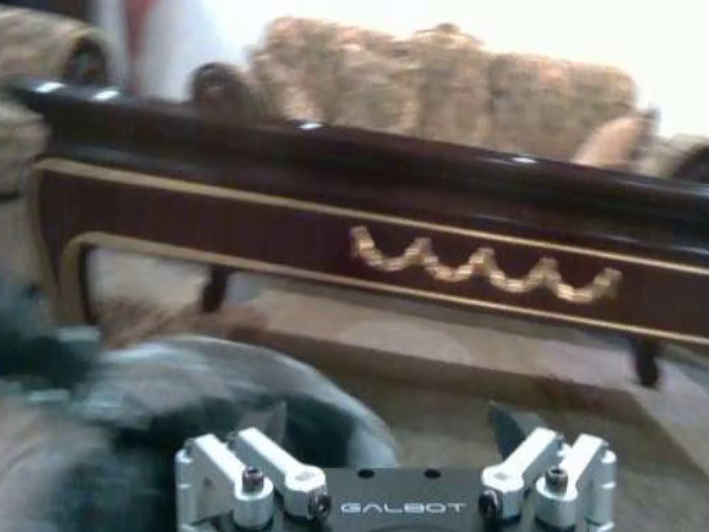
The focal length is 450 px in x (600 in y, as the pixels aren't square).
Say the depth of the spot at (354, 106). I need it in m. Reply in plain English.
Its depth is about 2.12 metres.
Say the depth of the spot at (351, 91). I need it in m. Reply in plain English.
Its depth is about 2.13 metres.
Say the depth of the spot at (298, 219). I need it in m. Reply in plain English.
Its depth is about 0.76 metres.
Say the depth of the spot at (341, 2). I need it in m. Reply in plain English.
Its depth is about 2.49 metres.
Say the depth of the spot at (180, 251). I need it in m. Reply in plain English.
Its depth is about 0.78 metres.
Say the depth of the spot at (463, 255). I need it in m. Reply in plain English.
Its depth is about 0.74 metres.
